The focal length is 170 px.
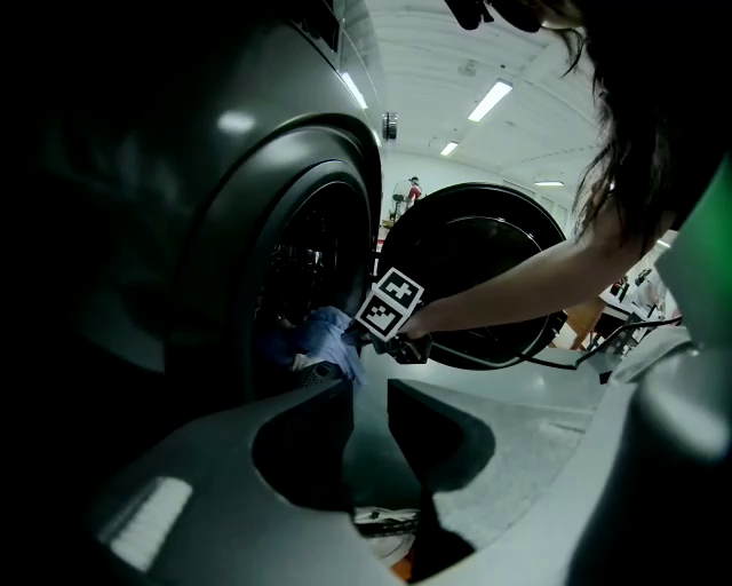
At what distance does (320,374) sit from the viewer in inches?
12.60

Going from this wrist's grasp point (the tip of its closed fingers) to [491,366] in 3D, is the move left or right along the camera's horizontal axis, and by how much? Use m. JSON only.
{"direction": "right", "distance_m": 0.289}

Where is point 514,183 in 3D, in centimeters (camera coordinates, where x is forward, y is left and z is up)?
(380.1, -449.4, 346.8)

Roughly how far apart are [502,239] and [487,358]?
276 mm

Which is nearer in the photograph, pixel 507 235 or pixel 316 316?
pixel 507 235

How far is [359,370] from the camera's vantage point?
0.413 m

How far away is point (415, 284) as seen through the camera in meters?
0.269

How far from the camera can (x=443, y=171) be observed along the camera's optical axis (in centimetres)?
403.6

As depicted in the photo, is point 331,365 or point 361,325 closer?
point 361,325

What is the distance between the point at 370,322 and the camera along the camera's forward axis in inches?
10.20

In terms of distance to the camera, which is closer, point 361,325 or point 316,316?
point 361,325

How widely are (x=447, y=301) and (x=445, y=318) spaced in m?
0.027

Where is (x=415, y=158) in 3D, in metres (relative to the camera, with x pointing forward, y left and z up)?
(4.023, -1.341, 3.886)

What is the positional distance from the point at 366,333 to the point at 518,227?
34.6cm

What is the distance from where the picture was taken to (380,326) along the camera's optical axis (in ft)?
0.833

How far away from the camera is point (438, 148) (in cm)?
353.2

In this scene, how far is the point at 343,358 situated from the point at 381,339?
0.143m

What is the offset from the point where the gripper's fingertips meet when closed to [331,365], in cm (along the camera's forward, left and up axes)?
(23.4, 8.6, -9.3)

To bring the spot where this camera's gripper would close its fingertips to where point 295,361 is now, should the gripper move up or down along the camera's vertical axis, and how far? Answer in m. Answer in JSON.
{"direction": "down", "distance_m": 0.081}

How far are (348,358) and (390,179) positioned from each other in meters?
5.191

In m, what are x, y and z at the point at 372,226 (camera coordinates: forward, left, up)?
(0.365, -0.009, 0.155)

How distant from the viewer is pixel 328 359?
34.5 centimetres

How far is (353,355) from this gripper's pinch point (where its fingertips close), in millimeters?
302

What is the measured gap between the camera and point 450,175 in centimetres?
405.1

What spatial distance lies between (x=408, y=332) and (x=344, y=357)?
16.4cm
